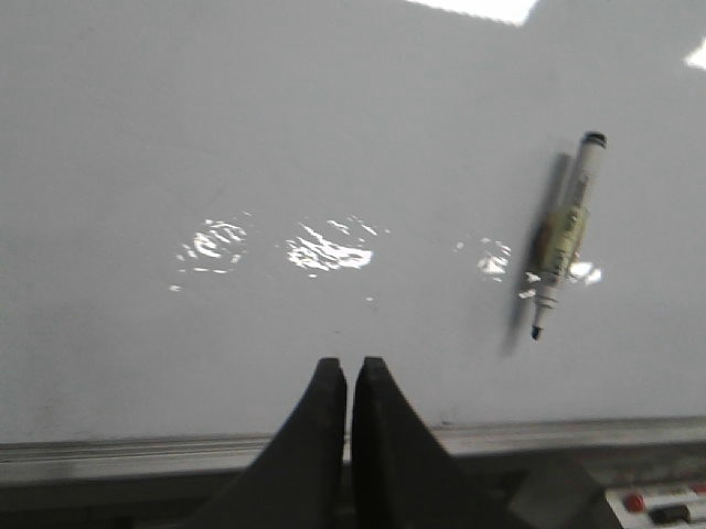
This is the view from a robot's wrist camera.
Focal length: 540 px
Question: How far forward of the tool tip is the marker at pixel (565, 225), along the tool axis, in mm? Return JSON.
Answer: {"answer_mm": 210}

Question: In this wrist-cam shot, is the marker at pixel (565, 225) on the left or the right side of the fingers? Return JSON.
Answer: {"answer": "right"}

